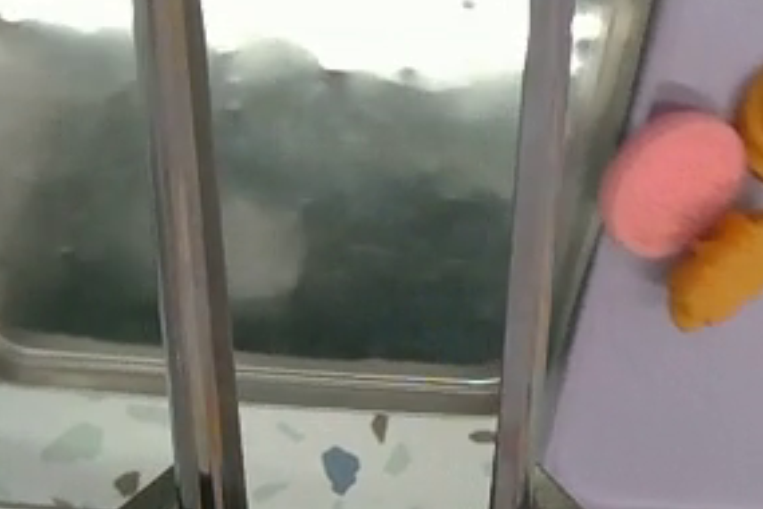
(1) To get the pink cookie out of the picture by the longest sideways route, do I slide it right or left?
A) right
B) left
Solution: B) left
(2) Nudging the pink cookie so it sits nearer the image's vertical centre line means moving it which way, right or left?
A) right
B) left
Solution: B) left
